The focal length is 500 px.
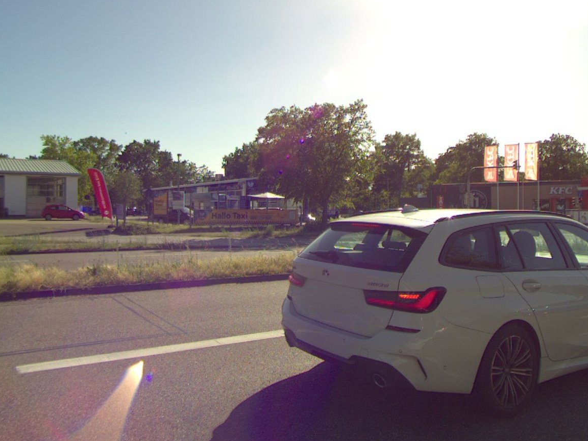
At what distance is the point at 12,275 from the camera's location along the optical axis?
7663 millimetres

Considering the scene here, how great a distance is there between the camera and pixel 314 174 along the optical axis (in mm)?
32607

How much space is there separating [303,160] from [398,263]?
87.7 feet

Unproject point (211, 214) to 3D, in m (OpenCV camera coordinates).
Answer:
(-5.72, -0.39, 34.18)

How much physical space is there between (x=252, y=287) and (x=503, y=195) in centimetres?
7594

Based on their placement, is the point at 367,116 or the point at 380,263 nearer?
the point at 380,263

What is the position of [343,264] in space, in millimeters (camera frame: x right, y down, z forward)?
(358, 306, 3740)

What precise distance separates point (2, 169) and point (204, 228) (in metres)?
29.7

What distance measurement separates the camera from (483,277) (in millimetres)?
3753

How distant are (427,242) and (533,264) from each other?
104cm

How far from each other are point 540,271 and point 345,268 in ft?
5.40

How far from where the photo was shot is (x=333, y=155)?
32764mm

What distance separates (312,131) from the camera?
3209 centimetres

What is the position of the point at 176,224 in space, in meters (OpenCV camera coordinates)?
(-7.70, 0.26, 32.37)

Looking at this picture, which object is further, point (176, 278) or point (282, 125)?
point (282, 125)

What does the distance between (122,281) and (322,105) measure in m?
25.8

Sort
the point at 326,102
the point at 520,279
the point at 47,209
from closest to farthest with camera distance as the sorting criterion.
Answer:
the point at 520,279, the point at 326,102, the point at 47,209

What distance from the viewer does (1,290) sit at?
289 inches

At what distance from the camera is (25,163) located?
52.6 metres

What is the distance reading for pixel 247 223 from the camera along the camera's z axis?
3502 centimetres

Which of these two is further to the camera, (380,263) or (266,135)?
(266,135)

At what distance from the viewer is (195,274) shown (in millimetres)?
9329

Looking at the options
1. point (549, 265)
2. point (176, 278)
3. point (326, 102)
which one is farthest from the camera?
point (326, 102)
